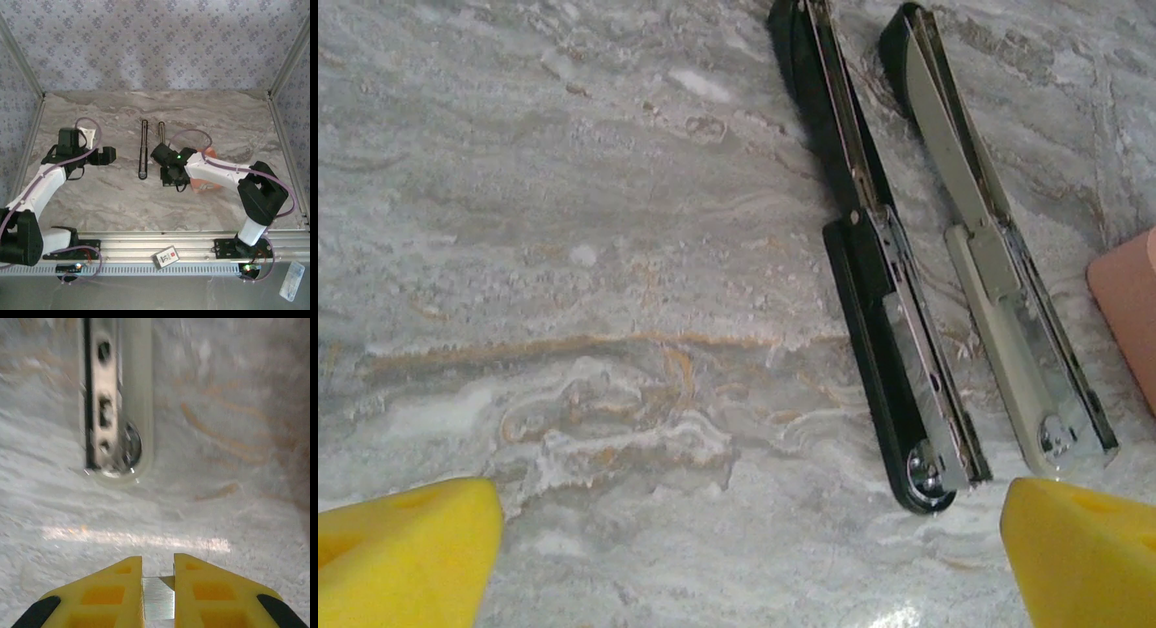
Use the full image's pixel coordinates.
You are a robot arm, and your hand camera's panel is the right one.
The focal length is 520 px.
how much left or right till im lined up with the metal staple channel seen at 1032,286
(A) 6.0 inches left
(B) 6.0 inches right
(B)
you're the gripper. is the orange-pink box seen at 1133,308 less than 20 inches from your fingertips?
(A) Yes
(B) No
(A)
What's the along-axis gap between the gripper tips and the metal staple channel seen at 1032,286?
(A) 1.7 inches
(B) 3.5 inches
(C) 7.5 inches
(C)
